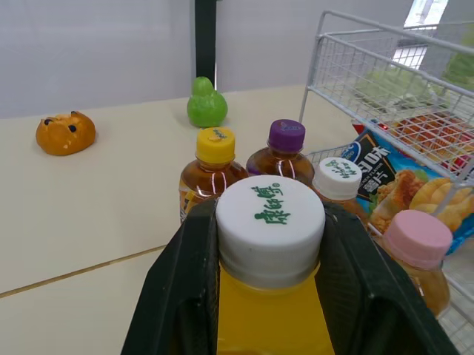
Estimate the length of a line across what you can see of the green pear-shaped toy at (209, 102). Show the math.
Physical size ≈ 6.8 cm
Opposite edges: (188, 102), (226, 102)
Apparent size = 226 - 188 = 38 px
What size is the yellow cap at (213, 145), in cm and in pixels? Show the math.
Physical size ≈ 2.8 cm
Opposite edges: (196, 145), (234, 145)
Apparent size = 234 - 196 = 38 px
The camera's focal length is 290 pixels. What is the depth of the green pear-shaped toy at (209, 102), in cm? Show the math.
Depth = focal length * physical size / apparent size = 290 * 6.8 / 38 = 51.9 cm
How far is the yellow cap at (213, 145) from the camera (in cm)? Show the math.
Depth = focal length * physical size / apparent size = 290 * 2.8 / 38 = 21.4 cm
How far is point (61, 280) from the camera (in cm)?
28.1
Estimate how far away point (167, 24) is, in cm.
68.5
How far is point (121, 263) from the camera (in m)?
0.301
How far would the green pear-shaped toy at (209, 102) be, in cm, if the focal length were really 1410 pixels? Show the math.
Depth = focal length * physical size / apparent size = 1410 * 6.8 / 38 = 252.3 cm
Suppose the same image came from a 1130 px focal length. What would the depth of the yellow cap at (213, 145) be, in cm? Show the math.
Depth = focal length * physical size / apparent size = 1130 * 2.8 / 38 = 83.3 cm
